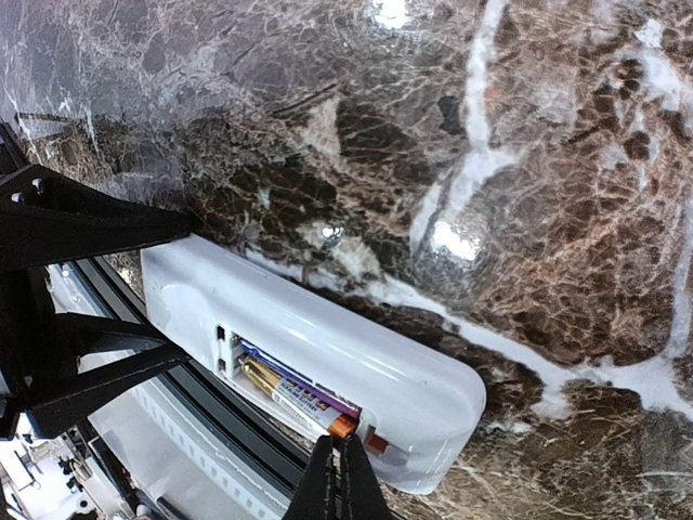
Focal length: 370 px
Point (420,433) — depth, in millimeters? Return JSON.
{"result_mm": 82}
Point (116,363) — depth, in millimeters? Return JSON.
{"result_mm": 126}
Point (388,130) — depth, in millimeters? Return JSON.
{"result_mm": 81}
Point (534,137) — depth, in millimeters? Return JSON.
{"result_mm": 64}
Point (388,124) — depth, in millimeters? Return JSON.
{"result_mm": 81}
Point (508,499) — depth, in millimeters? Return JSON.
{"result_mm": 97}
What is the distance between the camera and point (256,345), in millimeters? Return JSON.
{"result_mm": 105}
